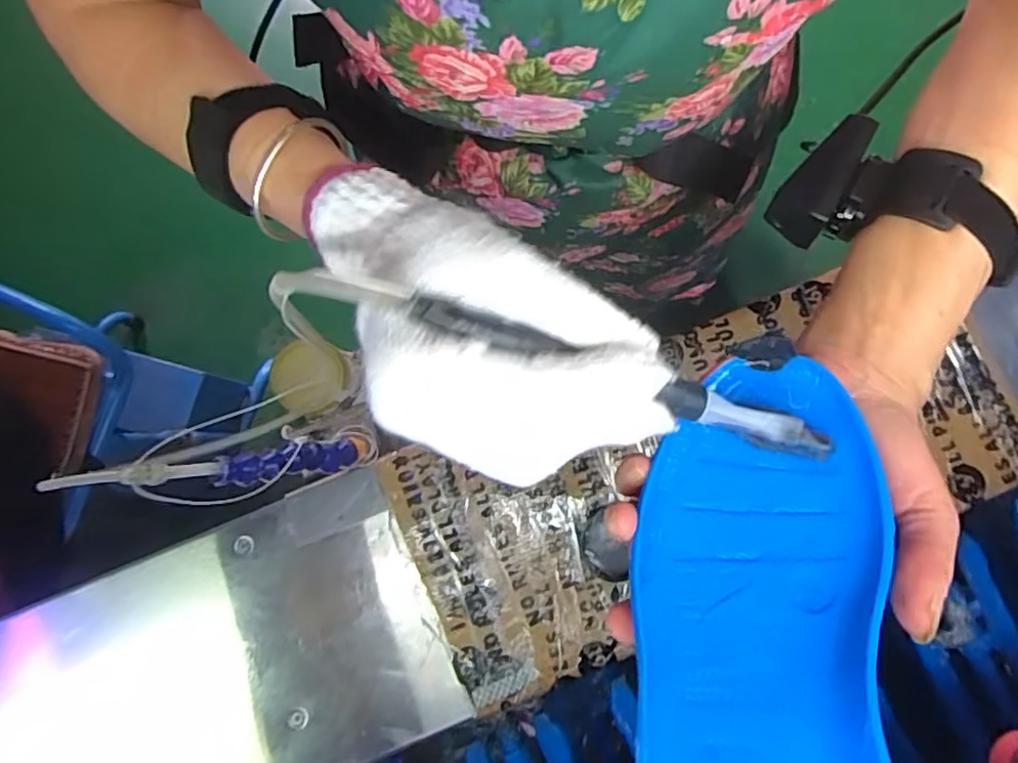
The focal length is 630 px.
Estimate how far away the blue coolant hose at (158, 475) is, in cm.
49.5
